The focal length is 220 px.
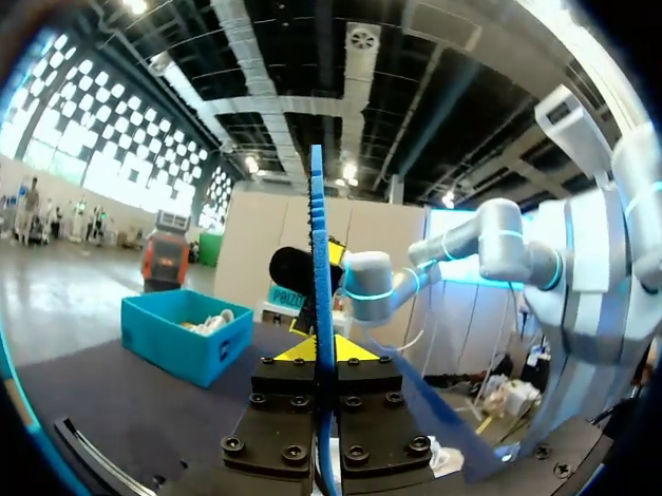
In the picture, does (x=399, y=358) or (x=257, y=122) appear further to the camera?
(x=257, y=122)

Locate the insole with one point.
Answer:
(320, 310)

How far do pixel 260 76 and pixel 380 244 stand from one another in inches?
181.35

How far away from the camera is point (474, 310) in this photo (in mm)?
2119

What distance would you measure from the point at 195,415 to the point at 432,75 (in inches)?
211.63

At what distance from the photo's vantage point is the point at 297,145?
653.6cm

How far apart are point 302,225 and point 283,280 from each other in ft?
7.409

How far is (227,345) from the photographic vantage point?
50.4cm

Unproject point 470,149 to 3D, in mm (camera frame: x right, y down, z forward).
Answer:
(3883, -2757, 4893)

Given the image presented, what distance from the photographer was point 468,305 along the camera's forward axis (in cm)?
213.7

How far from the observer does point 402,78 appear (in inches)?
141.26

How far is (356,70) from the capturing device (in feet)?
10.957

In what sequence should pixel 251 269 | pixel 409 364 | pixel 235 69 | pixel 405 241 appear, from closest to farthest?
pixel 409 364, pixel 405 241, pixel 251 269, pixel 235 69

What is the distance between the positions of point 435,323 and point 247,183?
8058 millimetres

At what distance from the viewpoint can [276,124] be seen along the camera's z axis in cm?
547.4

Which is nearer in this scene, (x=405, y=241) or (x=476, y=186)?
(x=405, y=241)

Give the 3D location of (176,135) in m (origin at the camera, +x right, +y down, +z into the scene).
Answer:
(-5.473, -4.049, 5.812)

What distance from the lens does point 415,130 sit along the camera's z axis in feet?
16.398
